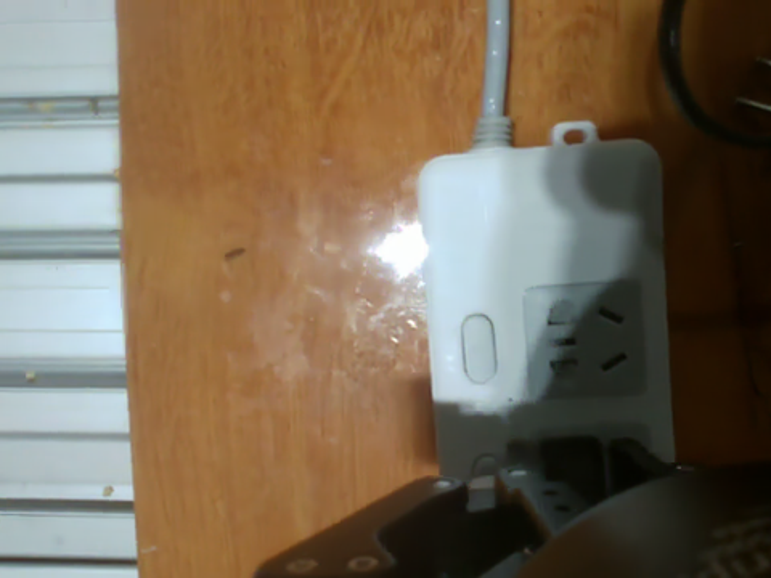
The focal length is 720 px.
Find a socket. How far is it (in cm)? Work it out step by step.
Position in the image: (583, 318)
Edges: (527, 344), (643, 336)
Apparent span = sqrt((643 - 527)^2 + (344 - 336)^2) = 116 px
Real span: about 3.3 cm
Distance = focal length * real span / apparent span = 720 * 3.3 / 116 = 20.5 cm
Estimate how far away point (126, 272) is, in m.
0.248
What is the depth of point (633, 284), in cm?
20.8
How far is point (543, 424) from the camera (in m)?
0.212
